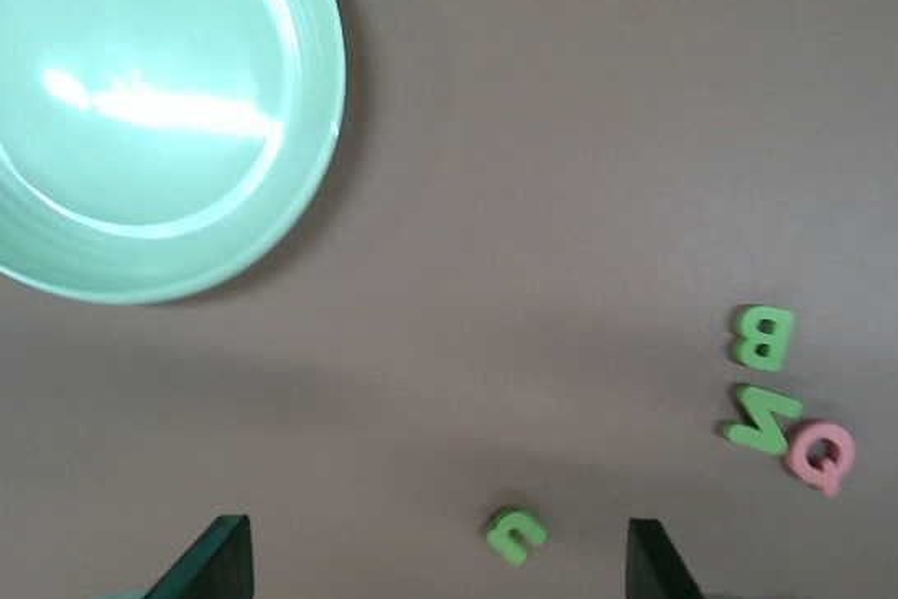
<question>Which way should the camera pan to bring the green plate at x=147, y=74 to the middle of the frame: left or right?</question>
<answer>left</answer>
<question>Suppose someone nudged the green letter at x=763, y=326 farther from the gripper. In the camera's view, would it shift left or right?</question>
<answer>right</answer>
